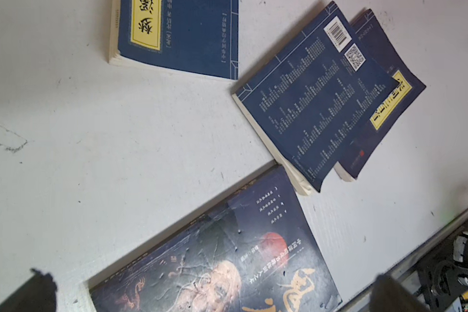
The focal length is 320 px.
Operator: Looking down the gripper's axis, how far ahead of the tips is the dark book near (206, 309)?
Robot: Roughly 4.5 in.
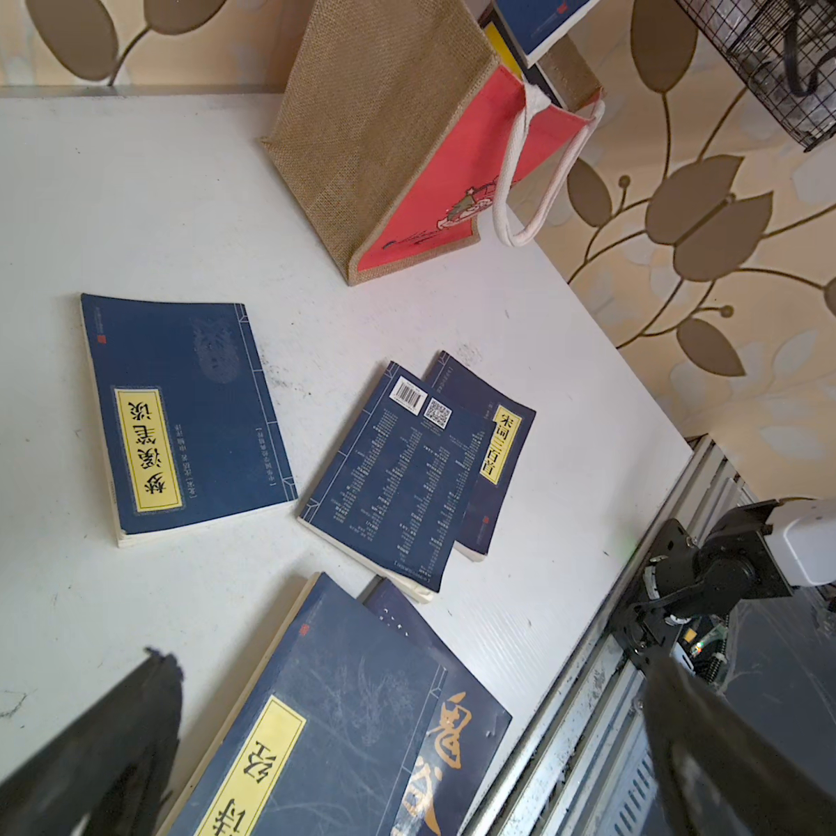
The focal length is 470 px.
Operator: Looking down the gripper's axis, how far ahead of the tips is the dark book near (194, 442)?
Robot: Roughly 10.0 in.
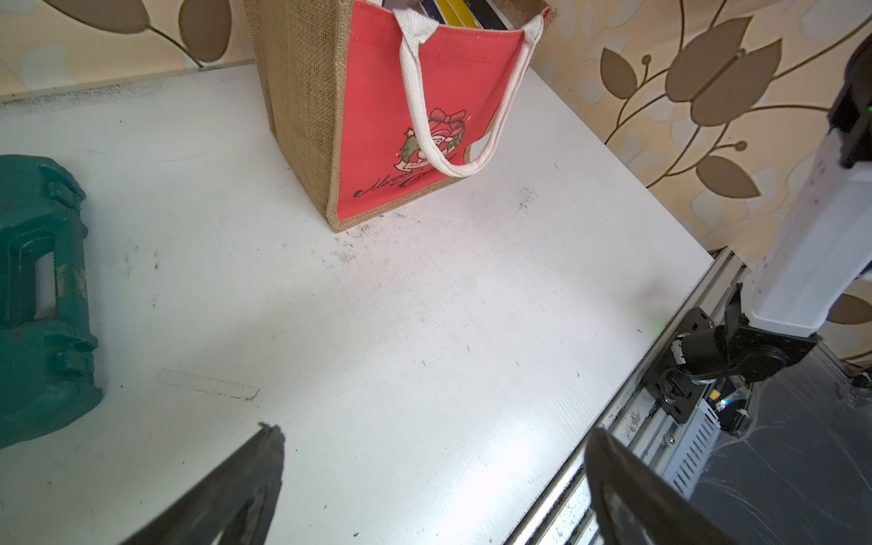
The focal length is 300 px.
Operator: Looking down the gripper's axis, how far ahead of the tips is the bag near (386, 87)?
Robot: Roughly 10.0 in.
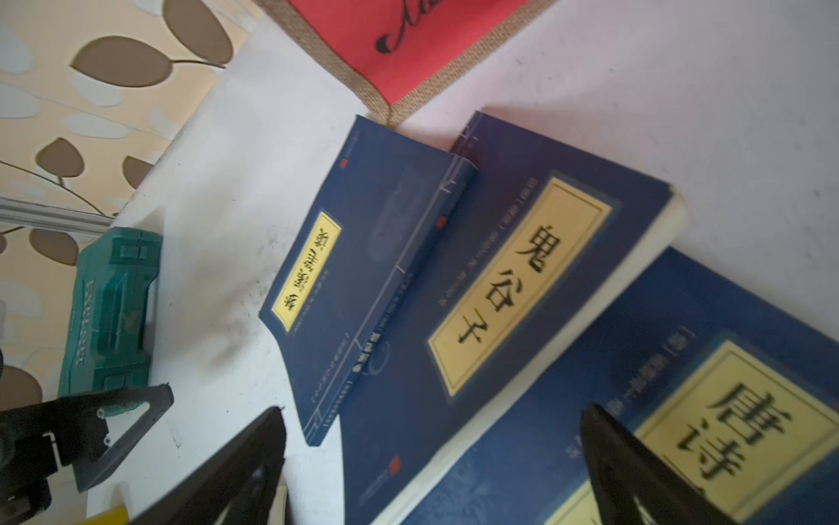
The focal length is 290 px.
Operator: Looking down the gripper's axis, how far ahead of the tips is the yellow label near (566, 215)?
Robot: Roughly 1.9 in.
